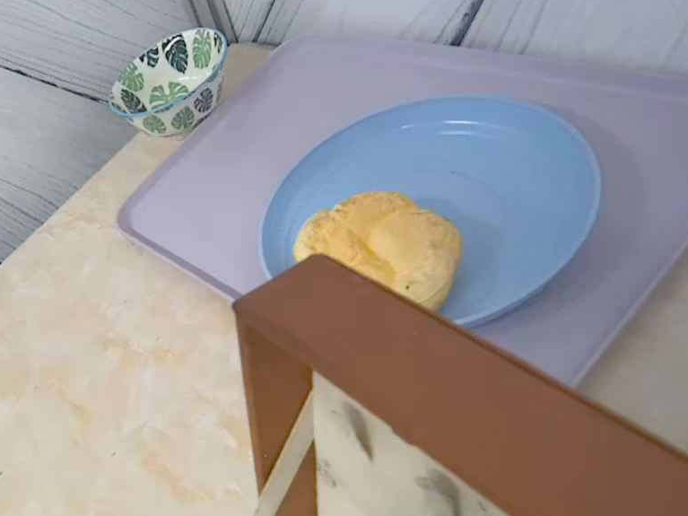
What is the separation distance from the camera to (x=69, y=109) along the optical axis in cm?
59.6

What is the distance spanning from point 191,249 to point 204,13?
1.026ft

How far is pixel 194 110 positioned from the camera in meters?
0.549

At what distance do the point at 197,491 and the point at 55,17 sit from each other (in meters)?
0.459

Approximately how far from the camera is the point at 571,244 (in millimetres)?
391

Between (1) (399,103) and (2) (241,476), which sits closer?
(2) (241,476)

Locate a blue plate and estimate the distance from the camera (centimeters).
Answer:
(507, 154), 44.9 centimeters

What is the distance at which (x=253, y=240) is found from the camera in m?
0.462

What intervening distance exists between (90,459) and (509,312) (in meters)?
0.269

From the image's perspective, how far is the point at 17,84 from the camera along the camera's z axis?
21.59 inches

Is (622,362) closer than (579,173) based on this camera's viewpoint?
Yes

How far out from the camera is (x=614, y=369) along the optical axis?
1.153 feet

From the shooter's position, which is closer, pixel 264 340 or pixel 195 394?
pixel 264 340

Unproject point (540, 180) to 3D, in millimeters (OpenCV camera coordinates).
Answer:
(109, -40, 430)

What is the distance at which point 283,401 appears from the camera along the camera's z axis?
0.160 metres

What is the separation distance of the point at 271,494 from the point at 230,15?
59.0cm

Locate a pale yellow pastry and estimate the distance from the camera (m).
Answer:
[381, 240], 0.387 m

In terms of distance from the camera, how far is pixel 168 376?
40.2 centimetres

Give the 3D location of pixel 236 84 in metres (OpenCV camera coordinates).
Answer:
(-0.108, -0.157, 0.606)
